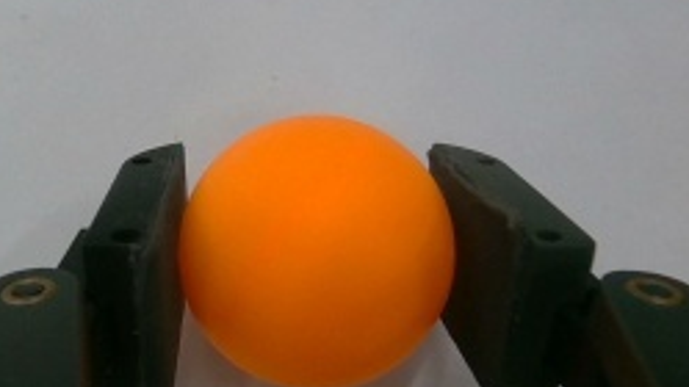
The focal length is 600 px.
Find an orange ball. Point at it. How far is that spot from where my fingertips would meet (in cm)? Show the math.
Where the fingertips would meet: pixel (294, 220), depth ≈ 10.8 cm
Orange ball: pixel (314, 241), depth ≈ 7.2 cm
Ahead = object depth − fingertip depth = 7.2 − 10.8 = -3.6 cm
Right of the fingertips ≈ 0.1 cm
Down from the fingertips ≈ 0.4 cm
Distance = √(ahead² + right² + down²) = √((-3.6)² + 0.1² + 0.4²) = 3.6 cm
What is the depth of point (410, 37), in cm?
13.3
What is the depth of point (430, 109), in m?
0.126
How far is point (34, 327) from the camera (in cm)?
6.6
